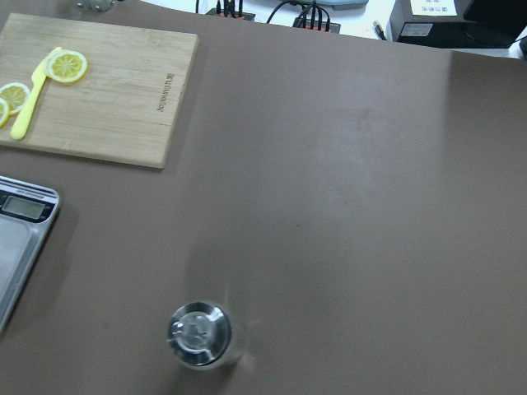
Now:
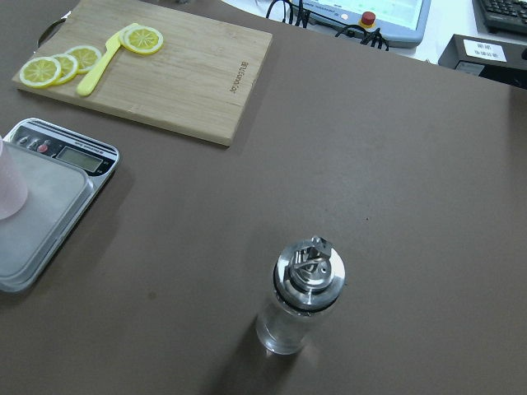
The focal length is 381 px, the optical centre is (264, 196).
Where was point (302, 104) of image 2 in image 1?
[233, 109]
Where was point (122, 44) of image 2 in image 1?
[47, 76]
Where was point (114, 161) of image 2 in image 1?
[54, 205]
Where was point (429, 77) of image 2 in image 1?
[364, 56]
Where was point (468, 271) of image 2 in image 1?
[394, 265]
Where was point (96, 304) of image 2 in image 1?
[58, 340]
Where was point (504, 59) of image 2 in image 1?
[454, 13]
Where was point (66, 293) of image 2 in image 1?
[32, 334]
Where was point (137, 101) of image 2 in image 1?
[69, 136]
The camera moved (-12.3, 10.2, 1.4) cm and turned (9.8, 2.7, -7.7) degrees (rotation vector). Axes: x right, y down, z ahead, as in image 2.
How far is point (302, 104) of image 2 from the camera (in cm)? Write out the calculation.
Same point in image 1: (233, 109)
Lens distortion: small
Corrected for the turn = (233, 109) rotated by (-9.8, -2.7, 7.7) degrees = (223, 171)
Disparity in x = 223 − 302 = -79 px
Pixels from centre = 223 − 264 = -41 px
Depth = (focal length × move right − pixels from centre × move ahead) / disparity = (381 × (-12.3) − (-41) × 1.4) / (-79) = (-4686.3 − (-57.4)) / (-79) = -4628.9 / (-79) = 58.6 cm
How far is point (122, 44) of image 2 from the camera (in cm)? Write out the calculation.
Same point in image 1: (47, 76)
Lens distortion: small
Corrected for the turn = (47, 76) rotated by (-9.8, -2.7, 7.7) degrees = (47, 114)
Disparity in x = 47 − 122 = -75 px
Pixels from centre = 47 − 264 = -217 px
Depth = (focal length × move right − pixels from centre × move ahead) / disparity = (381 × (-12.3) − (-217) × 1.4) / (-75) = (-4686.3 − (-303.8)) / (-75) = -4382.5 / (-75) = 58.4 cm
